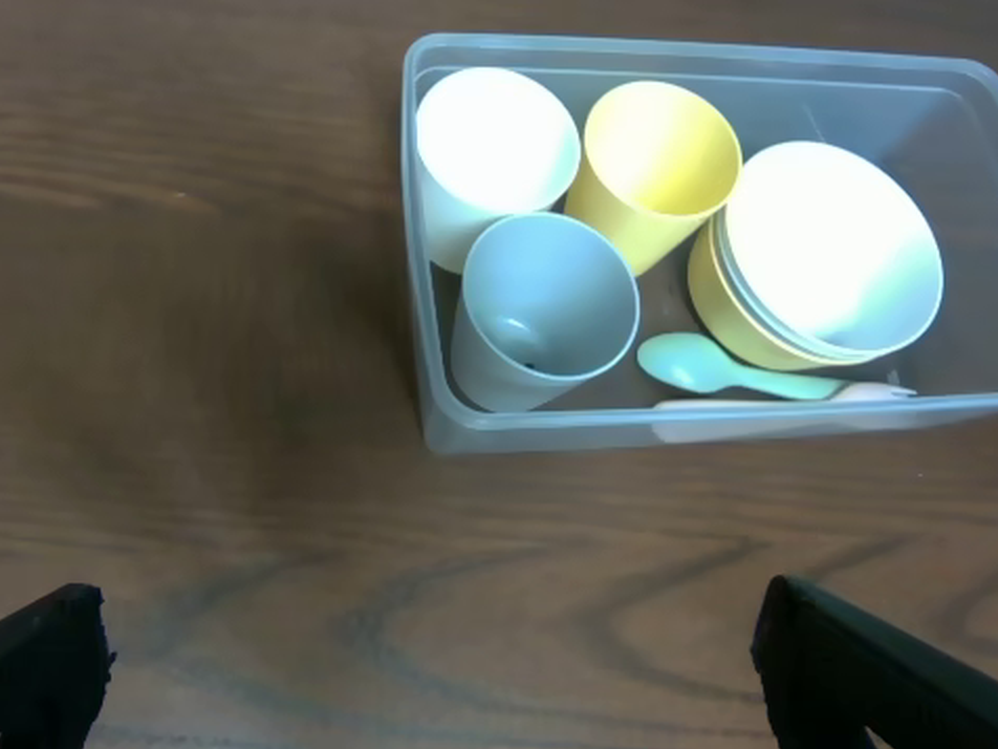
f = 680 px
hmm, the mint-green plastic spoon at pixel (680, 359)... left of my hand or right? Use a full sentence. To line up with the mint-green plastic spoon at pixel (680, 359), the gripper must shift right.
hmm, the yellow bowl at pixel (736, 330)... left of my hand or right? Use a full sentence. To line up with the yellow bowl at pixel (736, 330), the gripper must shift right.
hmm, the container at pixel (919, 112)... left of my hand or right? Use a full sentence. To line up with the container at pixel (919, 112), the gripper must shift right.
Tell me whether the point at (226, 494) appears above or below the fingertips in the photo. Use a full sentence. In the photo, the point at (226, 494) is above the fingertips.
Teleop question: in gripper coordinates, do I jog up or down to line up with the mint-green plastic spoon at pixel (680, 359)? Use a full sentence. In the end effector's frame, the vertical direction toward the mint-green plastic spoon at pixel (680, 359) is down.
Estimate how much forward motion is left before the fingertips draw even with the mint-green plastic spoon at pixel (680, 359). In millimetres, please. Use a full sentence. Along the gripper's pointing direction, the mint-green plastic spoon at pixel (680, 359) lies ahead of the fingertips by 259 millimetres.
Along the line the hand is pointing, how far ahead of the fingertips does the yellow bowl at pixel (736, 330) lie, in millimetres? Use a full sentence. Along the gripper's pointing direction, the yellow bowl at pixel (736, 330) lies ahead of the fingertips by 254 millimetres.
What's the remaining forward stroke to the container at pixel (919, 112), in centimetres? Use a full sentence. In the gripper's forward direction, the gap from the tips to the container at pixel (919, 112) measures 31.8 centimetres.
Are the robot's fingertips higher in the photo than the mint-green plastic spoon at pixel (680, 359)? No.
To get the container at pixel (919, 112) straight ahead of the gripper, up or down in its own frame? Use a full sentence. In the gripper's own frame, pointing straight at the container at pixel (919, 112) requires the gripper to move up.
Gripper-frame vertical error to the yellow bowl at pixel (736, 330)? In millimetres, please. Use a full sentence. The up/down move of the end effector in its own frame that lines it up with the yellow bowl at pixel (736, 330) is 61 millimetres down.
